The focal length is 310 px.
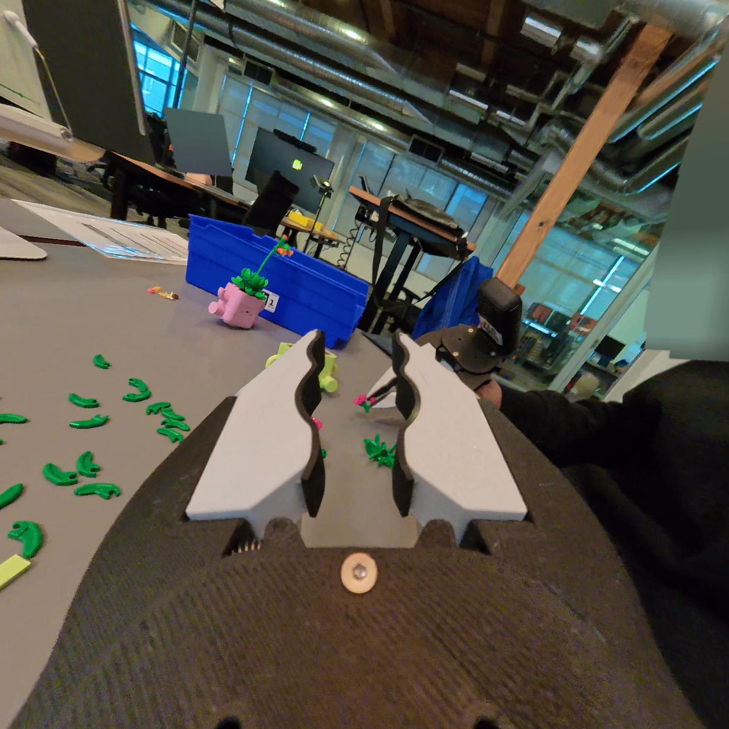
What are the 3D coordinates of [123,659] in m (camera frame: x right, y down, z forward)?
(-0.033, 0.040, 0.041)

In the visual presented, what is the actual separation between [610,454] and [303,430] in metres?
0.463

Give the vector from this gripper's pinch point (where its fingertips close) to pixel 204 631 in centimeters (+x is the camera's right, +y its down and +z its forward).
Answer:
(-2.3, 5.3, -10.9)

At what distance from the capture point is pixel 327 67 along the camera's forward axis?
4619 mm

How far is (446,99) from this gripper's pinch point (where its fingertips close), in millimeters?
5183

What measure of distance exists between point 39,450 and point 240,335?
258 millimetres

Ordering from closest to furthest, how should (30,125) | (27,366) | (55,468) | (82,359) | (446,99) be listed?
1. (55,468)
2. (27,366)
3. (82,359)
4. (30,125)
5. (446,99)

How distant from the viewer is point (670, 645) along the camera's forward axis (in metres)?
0.206

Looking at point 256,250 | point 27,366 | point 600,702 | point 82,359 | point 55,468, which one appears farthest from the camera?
point 256,250

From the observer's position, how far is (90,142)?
14.13 inches

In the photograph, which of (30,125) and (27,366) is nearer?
(27,366)

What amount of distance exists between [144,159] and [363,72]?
536.0cm

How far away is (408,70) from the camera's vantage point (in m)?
3.891

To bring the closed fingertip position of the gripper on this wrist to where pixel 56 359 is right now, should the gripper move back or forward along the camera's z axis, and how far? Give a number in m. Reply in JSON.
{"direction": "forward", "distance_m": 0.083}

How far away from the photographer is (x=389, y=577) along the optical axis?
0.050m

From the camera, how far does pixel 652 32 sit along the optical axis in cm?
205.3

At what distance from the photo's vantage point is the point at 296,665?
0.041 meters

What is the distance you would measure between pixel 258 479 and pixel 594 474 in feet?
1.279

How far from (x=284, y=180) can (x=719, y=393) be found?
93.19 inches

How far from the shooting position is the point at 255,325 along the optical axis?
1.520 feet

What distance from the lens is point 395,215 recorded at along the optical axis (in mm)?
1645

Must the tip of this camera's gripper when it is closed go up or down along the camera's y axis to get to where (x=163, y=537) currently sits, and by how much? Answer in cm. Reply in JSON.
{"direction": "down", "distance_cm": 4.8}

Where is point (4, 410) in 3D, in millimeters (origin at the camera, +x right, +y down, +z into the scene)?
(-216, 27, 183)

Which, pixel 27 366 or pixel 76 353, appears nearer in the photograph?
pixel 27 366

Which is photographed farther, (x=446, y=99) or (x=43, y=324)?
(x=446, y=99)

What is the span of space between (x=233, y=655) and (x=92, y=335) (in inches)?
13.33

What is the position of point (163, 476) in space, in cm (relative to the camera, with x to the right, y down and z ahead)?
(-4.6, 2.6, 7.0)
